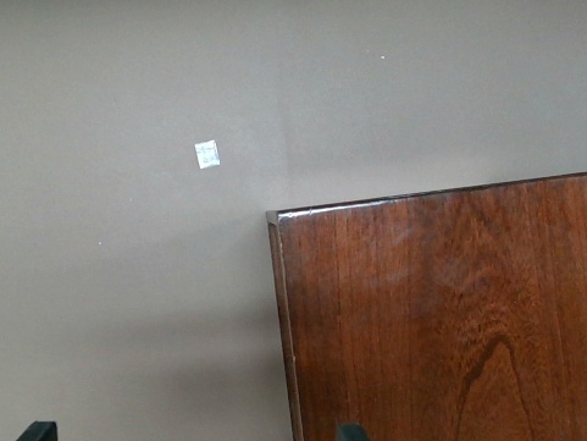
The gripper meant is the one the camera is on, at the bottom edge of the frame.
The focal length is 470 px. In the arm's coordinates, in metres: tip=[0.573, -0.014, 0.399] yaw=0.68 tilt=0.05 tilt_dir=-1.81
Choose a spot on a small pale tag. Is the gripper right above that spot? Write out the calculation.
Small pale tag: at (206, 153)
Going straight down, the gripper lands at: (234, 271)
Offset right in the image: about -0.030 m
Offset up in the image: about 0.140 m
Image right, in the arm's axes = (cos(yaw), sin(yaw)) = (cos(0.68), sin(0.68)) = (0.778, 0.629)
Image up, in the arm's axes = (-sin(yaw), cos(yaw)) = (-0.629, 0.778)
Move = offset right * image right + offset up * image up = -0.030 * (0.778, 0.629) + 0.140 * (-0.629, 0.778) = (-0.111, 0.090) m
Goal = tip + move = (0.573, -0.014) + (-0.111, 0.090) = (0.462, 0.076) m
Distance to move = sqrt((-0.111)^2 + 0.090^2) = 0.143 m
Lined up (within 0.02 m)? 0.143 >= 0.02, so no
